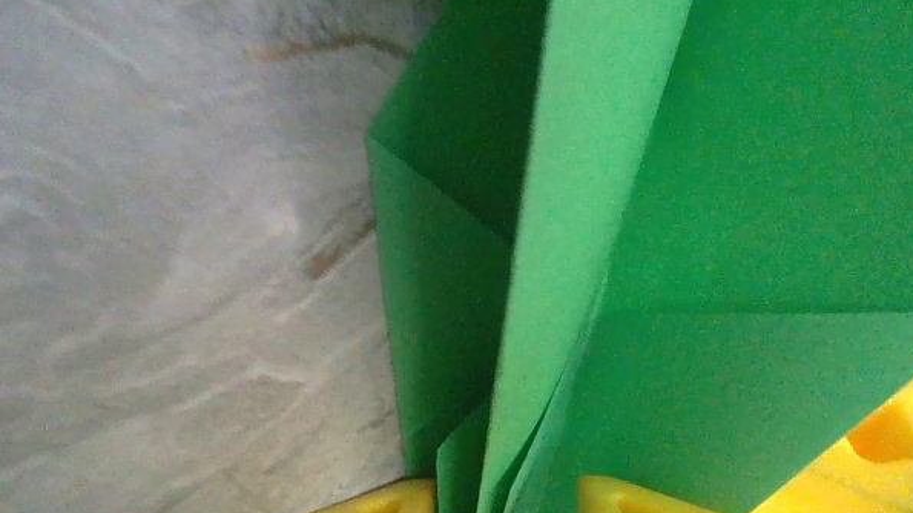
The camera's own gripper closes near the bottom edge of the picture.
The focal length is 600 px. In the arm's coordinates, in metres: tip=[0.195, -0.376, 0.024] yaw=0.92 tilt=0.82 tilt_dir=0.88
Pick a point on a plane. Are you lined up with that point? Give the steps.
Plane: pixel (737, 145)
Where the gripper would land if lowered straight down: (507, 510)
Gap right in the image ~ 0.019 m
Gap up in the image ~ 0.056 m
Image right, in the arm's axes = (cos(yaw), sin(yaw)) = (cos(0.92), sin(0.92)) = (0.606, 0.796)
Image up, in the arm's axes = (-sin(yaw), cos(yaw)) = (-0.796, 0.606)
Move = gap right * image right + gap up * image up = 0.019 * (0.606, 0.796) + 0.056 * (-0.796, 0.606) = (-0.033, 0.049) m
Goal = tip + move = (0.195, -0.376) + (-0.033, 0.049) = (0.162, -0.327) m
Distance to move = sqrt((-0.033)**2 + 0.049**2) = 0.059 m
Lined up (within 0.02 m)? 0.059 >= 0.02, so no
